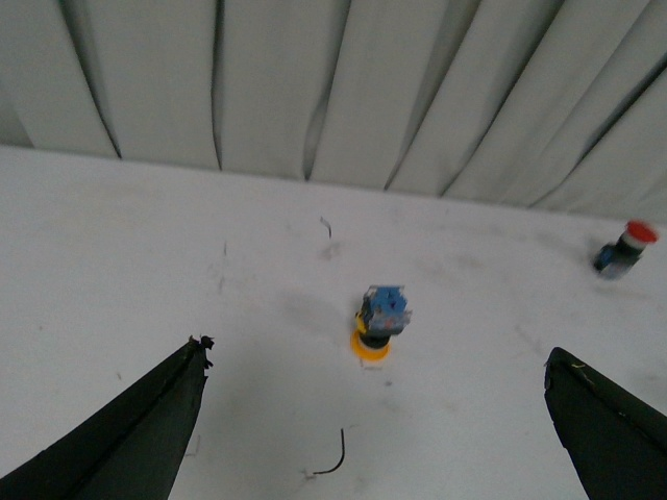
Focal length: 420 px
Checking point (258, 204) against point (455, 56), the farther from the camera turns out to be point (258, 204).
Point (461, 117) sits 48.3 centimeters from the camera.
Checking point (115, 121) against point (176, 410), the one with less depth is point (176, 410).
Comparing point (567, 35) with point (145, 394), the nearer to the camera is point (145, 394).
